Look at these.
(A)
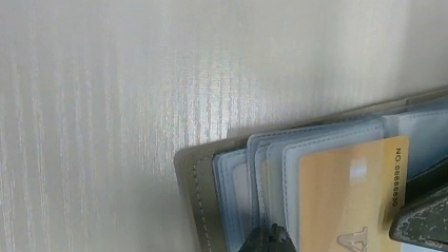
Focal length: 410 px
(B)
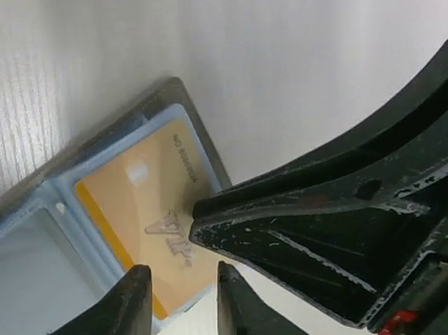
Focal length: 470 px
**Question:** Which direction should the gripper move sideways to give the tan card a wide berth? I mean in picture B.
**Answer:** Right

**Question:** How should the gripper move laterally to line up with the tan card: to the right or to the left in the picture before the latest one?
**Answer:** Right

